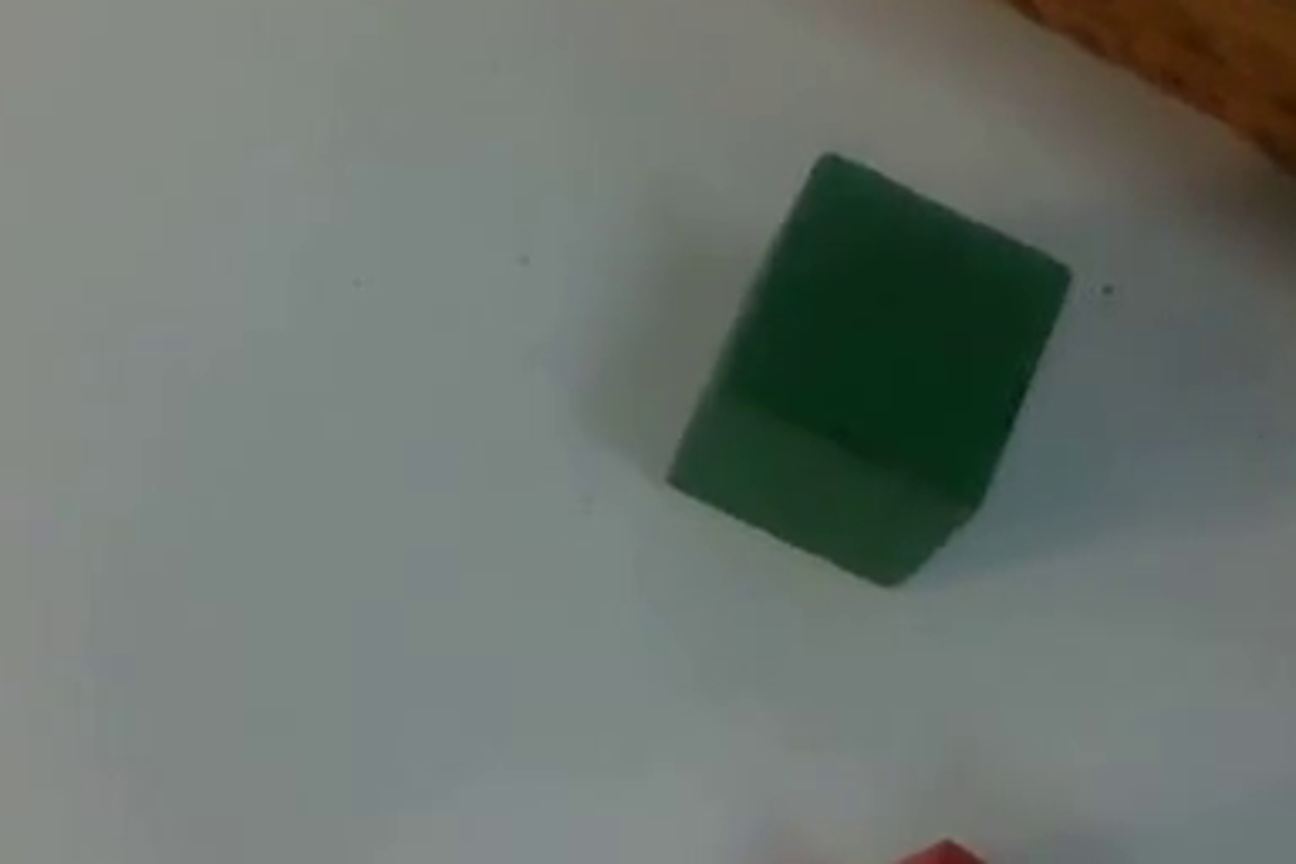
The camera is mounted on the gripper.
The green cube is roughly 49 millimetres across.
